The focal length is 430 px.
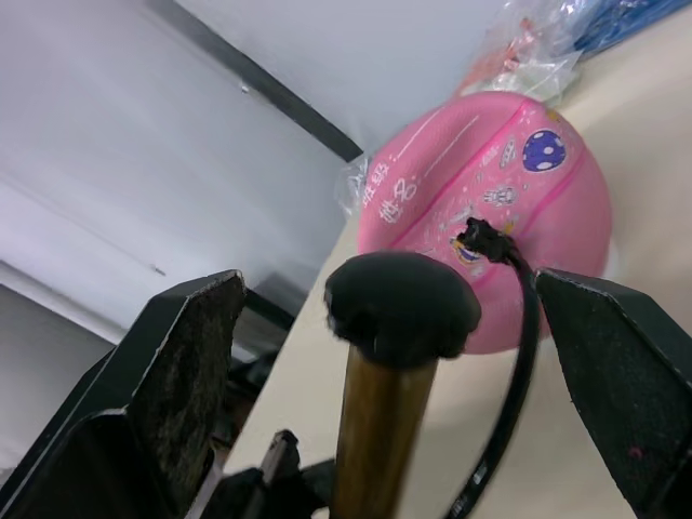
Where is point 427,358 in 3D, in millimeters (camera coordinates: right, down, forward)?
(16, 20, 84)

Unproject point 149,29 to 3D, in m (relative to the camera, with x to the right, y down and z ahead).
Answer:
(-0.465, -0.541, 1.002)

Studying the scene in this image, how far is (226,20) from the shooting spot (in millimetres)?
933

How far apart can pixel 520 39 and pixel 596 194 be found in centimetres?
36.8

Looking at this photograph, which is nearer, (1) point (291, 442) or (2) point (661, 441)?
(2) point (661, 441)

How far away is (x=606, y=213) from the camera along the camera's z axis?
0.709 ft

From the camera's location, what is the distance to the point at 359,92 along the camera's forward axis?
0.91 metres

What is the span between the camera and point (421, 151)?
0.856ft

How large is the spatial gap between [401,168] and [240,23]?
0.84m

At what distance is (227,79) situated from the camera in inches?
41.22

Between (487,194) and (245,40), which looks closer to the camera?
(487,194)

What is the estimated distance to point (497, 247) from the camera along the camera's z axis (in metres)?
0.21

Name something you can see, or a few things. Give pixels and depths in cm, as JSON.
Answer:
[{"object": "ball", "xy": [487, 184], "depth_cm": 23.4}, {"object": "black fitting", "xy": [482, 236], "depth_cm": 21.5}]

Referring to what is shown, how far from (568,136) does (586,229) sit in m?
0.05

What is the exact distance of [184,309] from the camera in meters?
0.07

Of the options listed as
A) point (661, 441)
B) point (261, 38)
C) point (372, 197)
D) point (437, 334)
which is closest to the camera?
point (661, 441)

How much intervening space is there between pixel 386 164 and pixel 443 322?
20.5 centimetres

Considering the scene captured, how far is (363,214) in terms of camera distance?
11.13 inches
